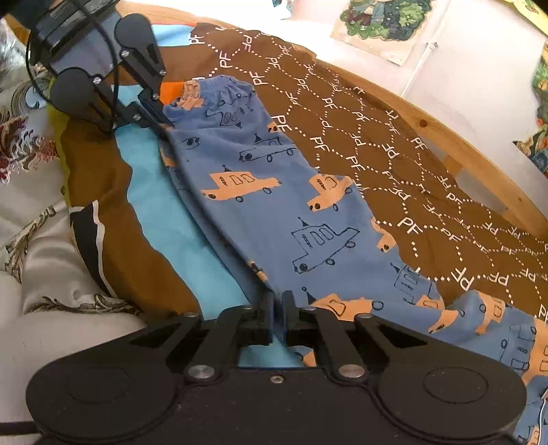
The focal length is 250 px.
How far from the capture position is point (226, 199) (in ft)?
0.746

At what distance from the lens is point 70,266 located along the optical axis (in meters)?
0.117

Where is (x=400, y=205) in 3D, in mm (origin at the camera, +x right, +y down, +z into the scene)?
(174, -41, 333)

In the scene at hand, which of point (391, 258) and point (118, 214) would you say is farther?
point (391, 258)

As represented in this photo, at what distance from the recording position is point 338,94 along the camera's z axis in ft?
1.603

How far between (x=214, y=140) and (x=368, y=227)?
0.200m

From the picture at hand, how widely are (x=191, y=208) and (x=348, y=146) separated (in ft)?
1.081

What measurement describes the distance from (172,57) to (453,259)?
48.9cm

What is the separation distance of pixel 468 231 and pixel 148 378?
455mm

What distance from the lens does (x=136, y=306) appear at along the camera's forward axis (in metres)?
0.114

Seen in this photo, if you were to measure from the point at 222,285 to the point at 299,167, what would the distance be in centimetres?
20.0

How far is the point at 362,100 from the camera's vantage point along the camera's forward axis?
53.4 cm

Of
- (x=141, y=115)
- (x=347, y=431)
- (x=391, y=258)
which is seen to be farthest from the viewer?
(x=391, y=258)

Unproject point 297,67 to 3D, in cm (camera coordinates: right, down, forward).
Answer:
(4.2, -35.1, 45.3)

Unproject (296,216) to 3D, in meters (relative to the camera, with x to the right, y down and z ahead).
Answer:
(0.018, -0.019, 0.254)

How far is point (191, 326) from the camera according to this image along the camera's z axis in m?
0.077

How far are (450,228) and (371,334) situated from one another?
341 mm

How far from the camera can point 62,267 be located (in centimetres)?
11.3

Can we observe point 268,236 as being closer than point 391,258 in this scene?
Yes

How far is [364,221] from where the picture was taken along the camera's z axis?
0.921 ft

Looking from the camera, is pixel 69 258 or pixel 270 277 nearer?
pixel 69 258

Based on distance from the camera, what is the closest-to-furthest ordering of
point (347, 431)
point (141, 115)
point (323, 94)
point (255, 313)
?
1. point (347, 431)
2. point (255, 313)
3. point (141, 115)
4. point (323, 94)

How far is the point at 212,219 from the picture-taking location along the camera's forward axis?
0.648 ft
